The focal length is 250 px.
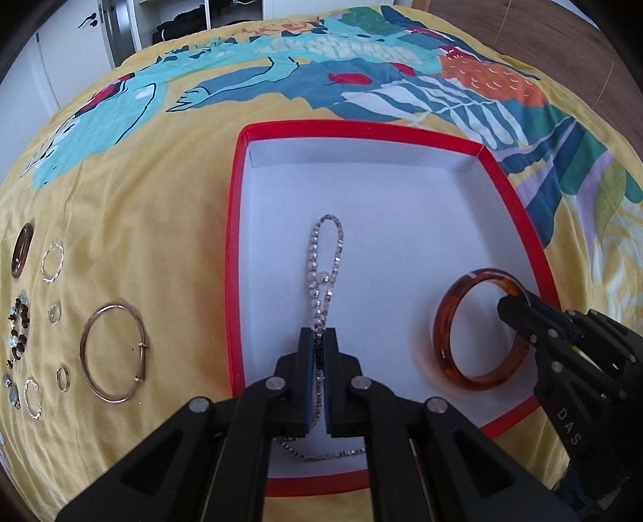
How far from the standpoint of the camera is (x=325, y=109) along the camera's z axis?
211 millimetres

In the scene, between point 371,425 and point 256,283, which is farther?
point 256,283

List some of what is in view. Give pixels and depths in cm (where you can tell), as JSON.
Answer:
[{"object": "silver necklace", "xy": [326, 261]}, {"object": "large metal bangle", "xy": [113, 353]}, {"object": "yellow dinosaur-print cover", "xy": [133, 193], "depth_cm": 16.3}, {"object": "beaded bracelet", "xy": [20, 325]}, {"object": "red box", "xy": [235, 225], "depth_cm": 12.0}, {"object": "dark brown bangle", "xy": [22, 251]}]

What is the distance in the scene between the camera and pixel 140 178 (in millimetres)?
170

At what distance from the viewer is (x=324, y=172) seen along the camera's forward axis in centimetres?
17.5

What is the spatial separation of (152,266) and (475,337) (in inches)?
8.53

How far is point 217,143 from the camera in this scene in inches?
7.34

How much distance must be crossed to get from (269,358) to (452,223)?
0.159 m

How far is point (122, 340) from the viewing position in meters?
0.116

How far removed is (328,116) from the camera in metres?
0.204

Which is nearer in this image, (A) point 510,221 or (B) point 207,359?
(B) point 207,359

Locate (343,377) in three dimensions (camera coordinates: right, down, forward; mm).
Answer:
(9, 37, 80)

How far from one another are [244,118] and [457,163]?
0.680 feet

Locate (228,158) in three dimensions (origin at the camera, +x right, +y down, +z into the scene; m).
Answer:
(-0.074, -0.092, 0.178)

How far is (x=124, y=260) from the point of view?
5.44 inches

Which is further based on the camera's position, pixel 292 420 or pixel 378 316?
pixel 378 316

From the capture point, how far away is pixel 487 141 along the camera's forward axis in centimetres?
22.2
